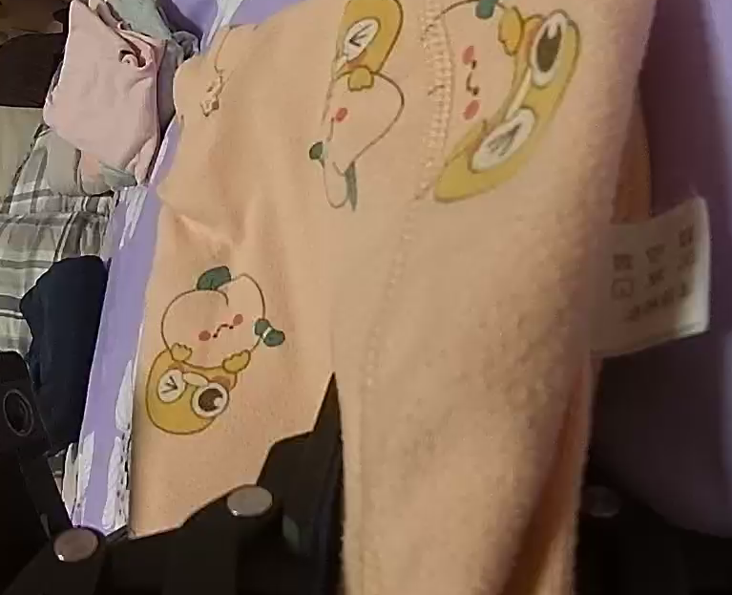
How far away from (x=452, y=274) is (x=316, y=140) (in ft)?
0.235

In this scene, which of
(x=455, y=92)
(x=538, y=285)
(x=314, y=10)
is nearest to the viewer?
(x=538, y=285)

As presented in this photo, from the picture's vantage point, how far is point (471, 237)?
7.9 centimetres

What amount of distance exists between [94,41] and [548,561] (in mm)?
798

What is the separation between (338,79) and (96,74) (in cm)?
69.6

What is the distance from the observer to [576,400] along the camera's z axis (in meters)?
0.073

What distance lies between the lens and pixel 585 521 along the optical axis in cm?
7.4

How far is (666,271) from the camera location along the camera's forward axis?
0.254 ft

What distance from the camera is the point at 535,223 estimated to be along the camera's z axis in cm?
7.3

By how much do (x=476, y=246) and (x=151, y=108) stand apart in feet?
2.219

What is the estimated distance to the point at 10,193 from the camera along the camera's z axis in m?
1.239

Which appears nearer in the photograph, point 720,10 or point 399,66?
point 720,10

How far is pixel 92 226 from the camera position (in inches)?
43.28

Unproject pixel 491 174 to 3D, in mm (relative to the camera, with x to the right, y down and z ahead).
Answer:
(18, -18, 81)

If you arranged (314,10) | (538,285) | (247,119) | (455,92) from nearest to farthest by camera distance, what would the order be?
1. (538,285)
2. (455,92)
3. (314,10)
4. (247,119)

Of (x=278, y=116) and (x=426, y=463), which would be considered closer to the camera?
(x=426, y=463)

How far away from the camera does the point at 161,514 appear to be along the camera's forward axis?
0.146 meters

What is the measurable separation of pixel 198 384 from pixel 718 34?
143 mm

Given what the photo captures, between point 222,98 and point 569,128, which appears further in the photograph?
point 222,98

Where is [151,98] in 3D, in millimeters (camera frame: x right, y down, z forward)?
(-263, -231, 647)

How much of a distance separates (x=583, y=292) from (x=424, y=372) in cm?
2.3

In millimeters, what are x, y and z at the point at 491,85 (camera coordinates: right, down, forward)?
(20, -34, 89)

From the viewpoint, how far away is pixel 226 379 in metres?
0.150
